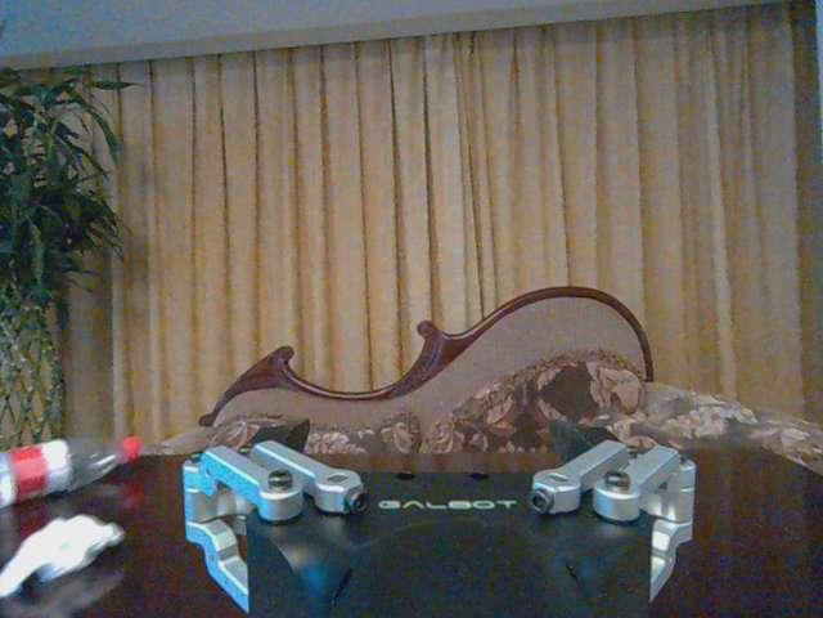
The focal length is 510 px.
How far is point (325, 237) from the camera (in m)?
2.465
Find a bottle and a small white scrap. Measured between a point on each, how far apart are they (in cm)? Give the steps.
Bottle: pixel (67, 464), depth ≈ 60.3 cm
Small white scrap: pixel (64, 546), depth ≈ 41.1 cm
Gap in the image plane ≈ 12.9 cm
Depth gap = 60.3 - 41.1 = 19.2 cm
Straight-line distance = sqrt(gap in the image plane^2 + depth gap^2) = sqrt(12.9^2 + 19.2^2) = 23.1 cm
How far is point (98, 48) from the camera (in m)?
2.362
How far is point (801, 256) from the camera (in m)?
2.287
